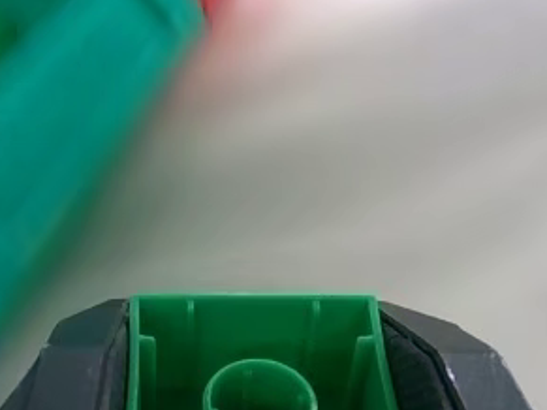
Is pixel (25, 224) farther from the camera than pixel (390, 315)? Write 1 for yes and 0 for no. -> 1
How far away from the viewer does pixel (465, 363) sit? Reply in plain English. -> 76 mm.
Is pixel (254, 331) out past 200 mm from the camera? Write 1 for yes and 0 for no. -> 0
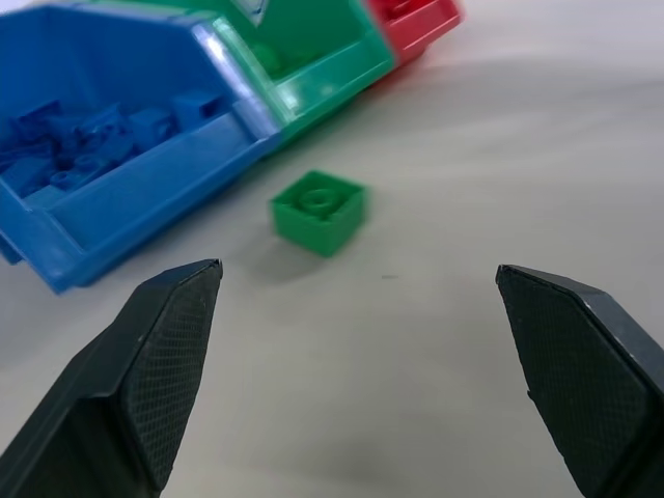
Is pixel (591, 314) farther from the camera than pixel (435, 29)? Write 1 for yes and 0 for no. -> 0
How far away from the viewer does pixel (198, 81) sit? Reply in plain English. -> 201 mm.
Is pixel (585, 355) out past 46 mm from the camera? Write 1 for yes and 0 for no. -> 1
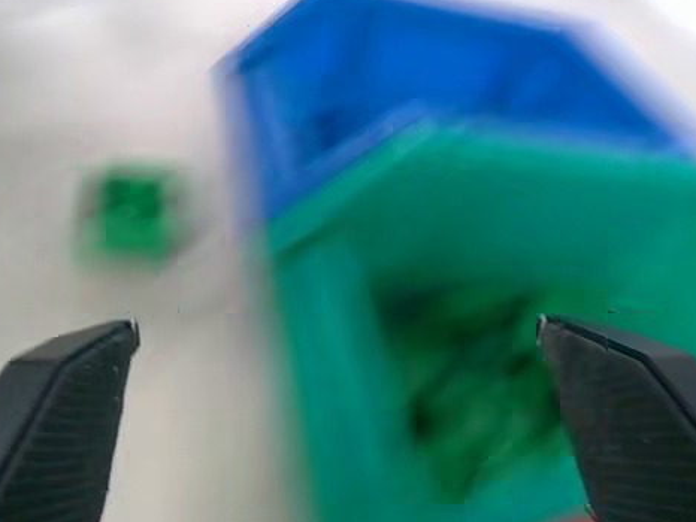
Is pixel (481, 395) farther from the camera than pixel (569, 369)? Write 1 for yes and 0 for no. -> 1
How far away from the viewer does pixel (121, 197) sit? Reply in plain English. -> 225 mm.
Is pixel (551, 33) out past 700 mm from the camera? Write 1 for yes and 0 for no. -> 0
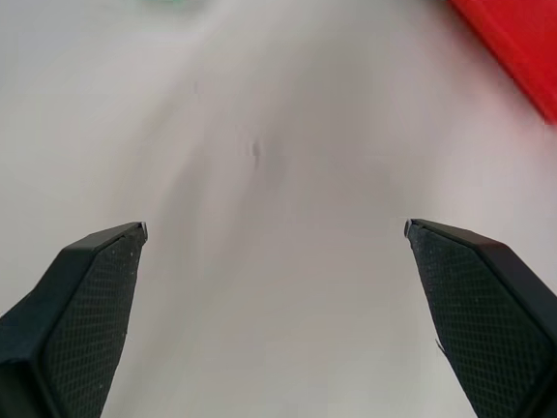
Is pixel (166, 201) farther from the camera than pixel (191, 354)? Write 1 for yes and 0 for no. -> 1
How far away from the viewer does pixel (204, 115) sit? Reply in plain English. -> 179 mm.
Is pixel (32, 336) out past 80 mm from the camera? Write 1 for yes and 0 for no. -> 0
